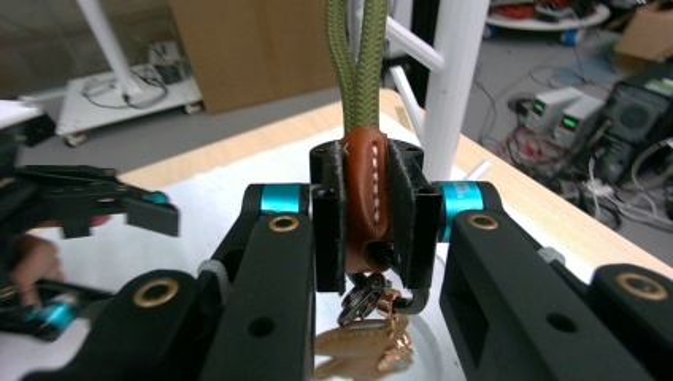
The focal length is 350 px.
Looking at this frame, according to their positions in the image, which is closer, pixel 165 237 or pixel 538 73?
pixel 165 237

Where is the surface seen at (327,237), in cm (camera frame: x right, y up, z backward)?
(-0.2, -1.1, -8.3)

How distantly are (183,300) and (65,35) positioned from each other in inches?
95.33

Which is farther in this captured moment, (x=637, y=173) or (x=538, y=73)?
(x=538, y=73)

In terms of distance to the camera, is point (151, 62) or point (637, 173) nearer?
point (637, 173)

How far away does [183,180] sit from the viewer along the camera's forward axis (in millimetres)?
420

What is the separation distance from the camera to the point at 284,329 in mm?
49

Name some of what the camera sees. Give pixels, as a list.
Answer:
- brass charm [361,346]

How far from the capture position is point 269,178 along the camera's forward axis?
40.1 centimetres

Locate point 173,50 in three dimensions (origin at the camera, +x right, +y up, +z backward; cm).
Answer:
(-84.2, 72.8, -178.1)

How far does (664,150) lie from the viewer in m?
1.197

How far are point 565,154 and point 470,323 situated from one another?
5.389ft

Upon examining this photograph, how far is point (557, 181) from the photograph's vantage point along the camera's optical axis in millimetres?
1316

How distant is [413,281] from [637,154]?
1512mm

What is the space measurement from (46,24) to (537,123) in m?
2.465

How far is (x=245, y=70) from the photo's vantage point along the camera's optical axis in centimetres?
163.7

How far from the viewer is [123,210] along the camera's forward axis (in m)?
0.233

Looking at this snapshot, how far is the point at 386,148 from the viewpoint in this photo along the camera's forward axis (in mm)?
103
